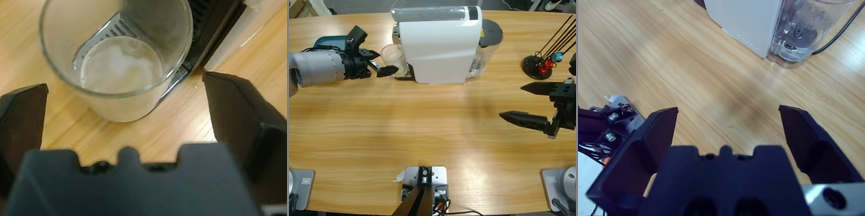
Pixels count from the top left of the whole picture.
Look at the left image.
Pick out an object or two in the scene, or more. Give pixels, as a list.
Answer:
- glass [118,19]

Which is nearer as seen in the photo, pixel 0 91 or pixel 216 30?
pixel 216 30

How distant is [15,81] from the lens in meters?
0.203

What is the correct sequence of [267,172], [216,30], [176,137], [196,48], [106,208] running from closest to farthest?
[106,208], [267,172], [216,30], [196,48], [176,137]

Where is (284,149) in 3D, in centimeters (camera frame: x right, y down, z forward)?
(4.5, 1.3, 7.7)

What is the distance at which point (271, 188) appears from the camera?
3.21 inches

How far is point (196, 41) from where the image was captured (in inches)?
6.16

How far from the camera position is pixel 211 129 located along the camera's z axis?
20.3 cm

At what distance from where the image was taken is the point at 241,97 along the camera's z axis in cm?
9.3

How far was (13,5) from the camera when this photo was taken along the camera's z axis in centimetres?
22.3

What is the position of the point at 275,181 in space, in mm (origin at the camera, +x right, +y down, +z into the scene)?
(44, 24, 81)

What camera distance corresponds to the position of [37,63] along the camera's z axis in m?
0.208

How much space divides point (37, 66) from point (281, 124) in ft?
0.657

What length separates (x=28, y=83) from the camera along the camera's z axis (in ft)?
0.665

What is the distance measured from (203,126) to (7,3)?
23.3 centimetres

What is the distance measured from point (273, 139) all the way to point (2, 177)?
94mm

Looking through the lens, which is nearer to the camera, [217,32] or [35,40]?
[217,32]
